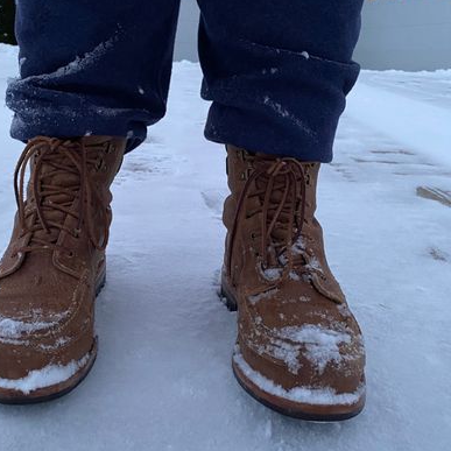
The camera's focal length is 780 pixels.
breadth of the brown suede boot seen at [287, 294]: 10 cm
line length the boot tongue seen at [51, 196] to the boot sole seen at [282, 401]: 30 cm
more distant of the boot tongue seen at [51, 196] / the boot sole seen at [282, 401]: The boot tongue
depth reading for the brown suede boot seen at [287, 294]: 73 cm
